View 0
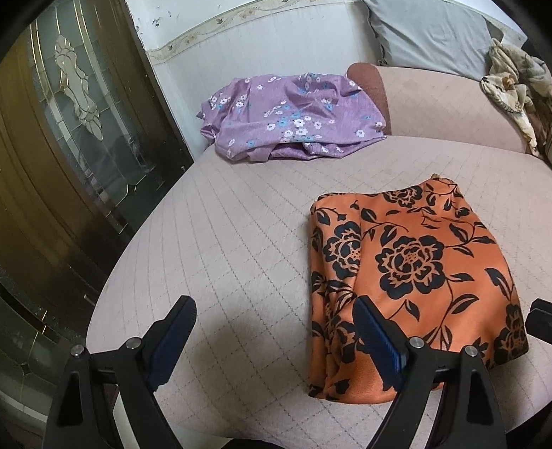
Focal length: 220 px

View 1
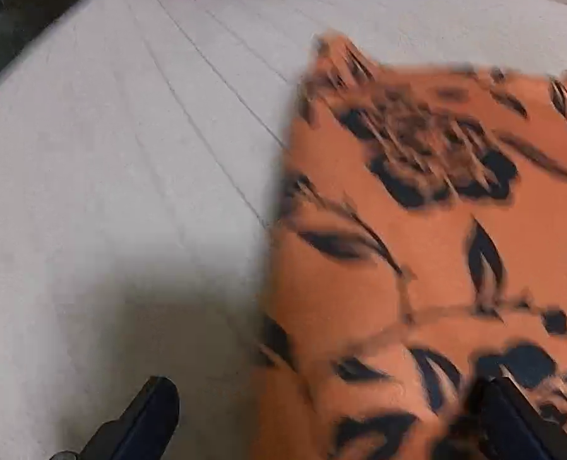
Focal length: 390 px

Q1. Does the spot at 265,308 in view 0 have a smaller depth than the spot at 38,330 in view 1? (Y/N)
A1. N

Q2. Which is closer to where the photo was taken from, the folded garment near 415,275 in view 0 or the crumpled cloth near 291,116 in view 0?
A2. folded garment

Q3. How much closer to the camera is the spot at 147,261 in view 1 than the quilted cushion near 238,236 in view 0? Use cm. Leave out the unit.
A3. 17.4

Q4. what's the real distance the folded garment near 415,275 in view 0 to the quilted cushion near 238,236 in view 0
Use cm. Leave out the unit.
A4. 26.5

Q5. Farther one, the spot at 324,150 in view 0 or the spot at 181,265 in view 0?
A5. spot at 324,150 in view 0

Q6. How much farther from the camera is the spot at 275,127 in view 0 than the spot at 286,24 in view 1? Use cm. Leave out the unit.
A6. 17.3

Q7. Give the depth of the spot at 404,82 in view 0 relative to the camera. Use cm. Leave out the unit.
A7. 48.4

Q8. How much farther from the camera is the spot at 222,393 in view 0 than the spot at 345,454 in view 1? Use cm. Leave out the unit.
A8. 8.3

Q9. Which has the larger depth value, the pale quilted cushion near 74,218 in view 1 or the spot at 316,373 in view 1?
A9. pale quilted cushion near 74,218 in view 1

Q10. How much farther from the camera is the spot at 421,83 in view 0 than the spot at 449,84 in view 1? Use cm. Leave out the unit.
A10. 26.6

